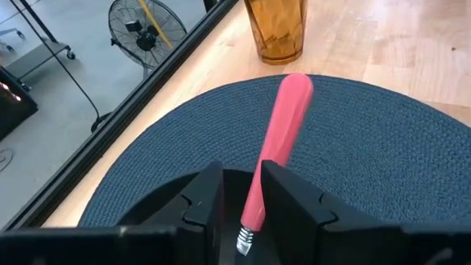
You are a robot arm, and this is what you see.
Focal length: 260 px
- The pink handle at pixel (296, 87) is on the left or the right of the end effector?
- Right
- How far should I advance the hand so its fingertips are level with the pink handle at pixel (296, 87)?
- ~0.051 metres
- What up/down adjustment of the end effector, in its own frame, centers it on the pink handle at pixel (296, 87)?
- Up: 0.024 metres
